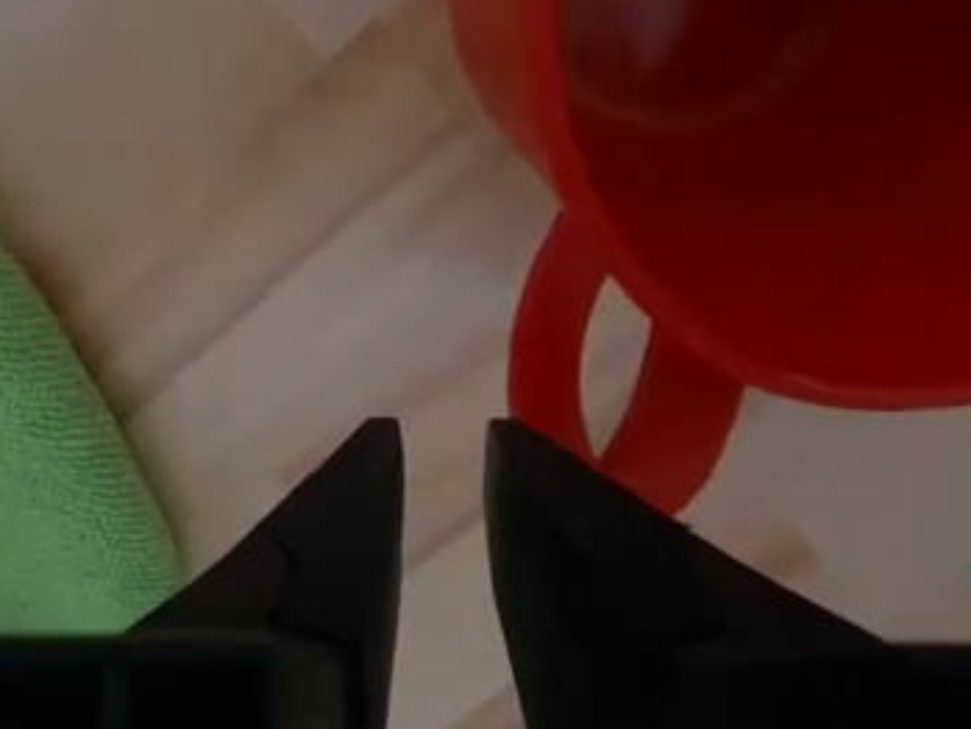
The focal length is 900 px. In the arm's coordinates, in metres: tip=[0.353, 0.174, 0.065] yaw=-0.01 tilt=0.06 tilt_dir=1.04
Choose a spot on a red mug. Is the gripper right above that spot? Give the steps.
Red mug: pixel (861, 29)
Spot straight below the gripper: (416, 301)
Offset right in the image ~ 0.073 m
Offset up in the image ~ 0.053 m
Image right, in the arm's axes = (cos(yaw), sin(yaw)) = (cos(-0.01), sin(-0.01)) = (1.000, -0.010)
Image up, in the arm's axes = (-sin(yaw), cos(yaw)) = (0.010, 1.000)
Move = offset right * image right + offset up * image up = 0.073 * (1.000, -0.010) + 0.053 * (0.010, 1.000) = (0.074, 0.052) m
Goal = tip + move = (0.353, 0.174) + (0.074, 0.052) = (0.427, 0.226) m
Length of the move = sqrt(0.074**2 + 0.052**2) = 0.090 m
Lined up (within 0.02 m)? 0.090 >= 0.02, so no
